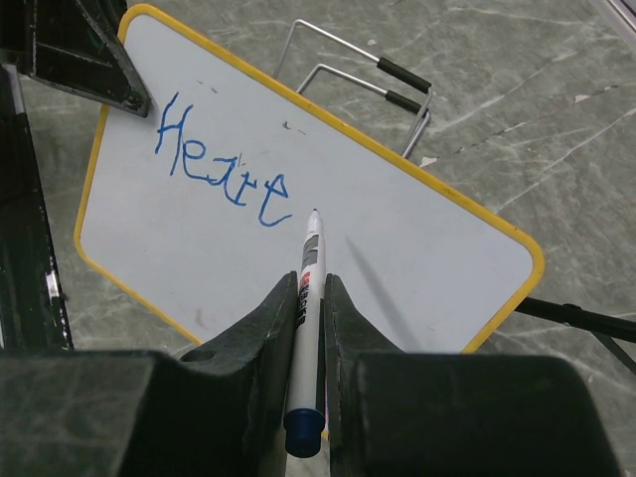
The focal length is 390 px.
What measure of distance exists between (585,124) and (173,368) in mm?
517

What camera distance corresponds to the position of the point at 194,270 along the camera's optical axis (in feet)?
0.972

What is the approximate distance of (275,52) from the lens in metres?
0.489

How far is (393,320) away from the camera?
10.05 inches

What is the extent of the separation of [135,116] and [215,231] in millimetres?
97

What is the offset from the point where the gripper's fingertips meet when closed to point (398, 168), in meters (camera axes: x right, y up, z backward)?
(0.048, 0.058, -0.080)

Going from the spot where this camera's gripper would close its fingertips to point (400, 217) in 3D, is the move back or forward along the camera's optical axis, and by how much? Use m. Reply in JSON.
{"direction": "forward", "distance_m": 0.087}

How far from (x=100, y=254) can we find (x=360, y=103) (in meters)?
0.315

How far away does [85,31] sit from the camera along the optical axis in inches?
9.79

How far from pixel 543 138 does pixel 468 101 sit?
92 millimetres

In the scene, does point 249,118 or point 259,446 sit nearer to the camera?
point 259,446

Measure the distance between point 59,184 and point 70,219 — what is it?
4.9 centimetres

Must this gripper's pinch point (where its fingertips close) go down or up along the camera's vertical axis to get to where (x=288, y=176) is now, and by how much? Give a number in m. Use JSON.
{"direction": "up", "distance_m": 0.057}

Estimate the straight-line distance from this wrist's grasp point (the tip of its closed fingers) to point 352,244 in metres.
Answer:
0.105

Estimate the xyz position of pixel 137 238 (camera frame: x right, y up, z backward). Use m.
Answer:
(-0.148, -0.002, -0.305)

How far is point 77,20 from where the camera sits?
248 millimetres

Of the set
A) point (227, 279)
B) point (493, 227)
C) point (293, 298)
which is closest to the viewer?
point (293, 298)

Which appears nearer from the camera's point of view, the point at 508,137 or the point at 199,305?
the point at 199,305

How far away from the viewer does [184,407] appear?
0.042 metres

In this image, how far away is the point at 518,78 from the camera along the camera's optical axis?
0.456 metres

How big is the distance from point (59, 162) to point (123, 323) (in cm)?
21.9

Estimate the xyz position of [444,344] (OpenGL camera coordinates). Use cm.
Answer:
(7.6, -6.9, -24.8)

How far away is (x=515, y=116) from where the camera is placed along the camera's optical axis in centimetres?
44.0

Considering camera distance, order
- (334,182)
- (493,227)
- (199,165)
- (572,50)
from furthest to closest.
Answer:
(572,50) → (199,165) → (334,182) → (493,227)

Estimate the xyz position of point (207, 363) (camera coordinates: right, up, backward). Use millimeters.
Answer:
(-22, -23, -71)

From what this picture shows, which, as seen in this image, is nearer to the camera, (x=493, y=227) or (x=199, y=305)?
(x=493, y=227)

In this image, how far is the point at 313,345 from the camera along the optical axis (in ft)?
0.361
